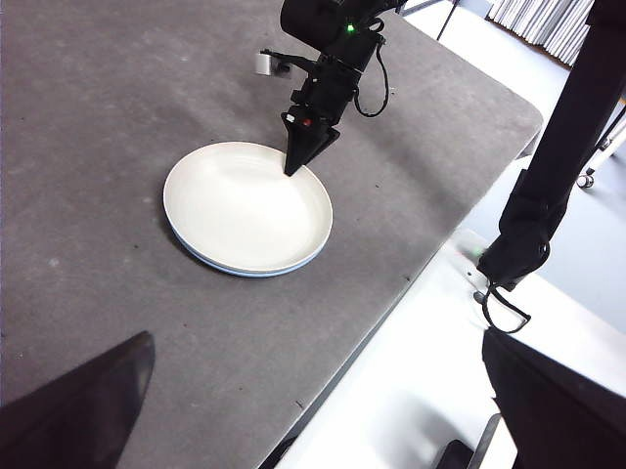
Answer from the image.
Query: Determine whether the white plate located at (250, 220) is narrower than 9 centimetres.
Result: no
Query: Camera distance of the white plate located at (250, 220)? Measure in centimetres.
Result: 55.1
